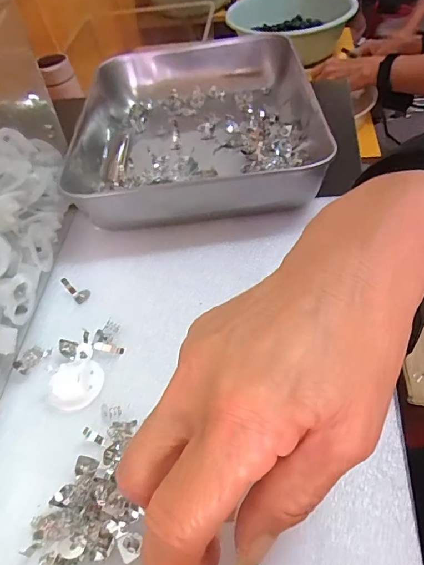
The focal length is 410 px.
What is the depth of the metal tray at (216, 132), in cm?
36.6
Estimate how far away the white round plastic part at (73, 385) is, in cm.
24.0
